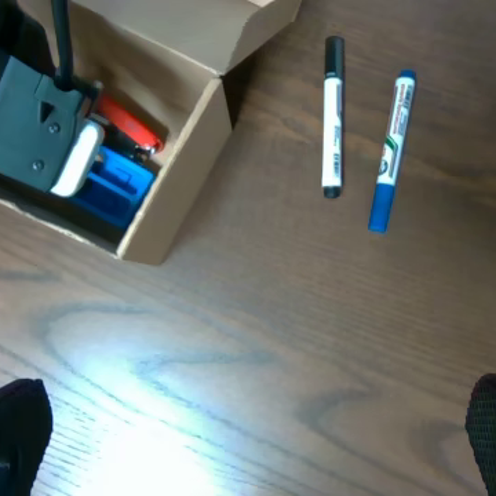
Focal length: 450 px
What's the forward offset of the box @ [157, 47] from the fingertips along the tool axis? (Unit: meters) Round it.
0.25

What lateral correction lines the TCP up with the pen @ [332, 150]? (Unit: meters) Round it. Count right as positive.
+0.06

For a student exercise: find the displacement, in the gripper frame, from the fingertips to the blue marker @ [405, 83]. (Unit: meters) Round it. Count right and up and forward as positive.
+0.12, +0.04, +0.32

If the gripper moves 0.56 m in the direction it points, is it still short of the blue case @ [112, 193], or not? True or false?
False.

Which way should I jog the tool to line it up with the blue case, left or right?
left

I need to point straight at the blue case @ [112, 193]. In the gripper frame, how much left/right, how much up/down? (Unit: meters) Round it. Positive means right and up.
-0.12, -0.04

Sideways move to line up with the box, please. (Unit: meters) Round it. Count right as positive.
-0.06

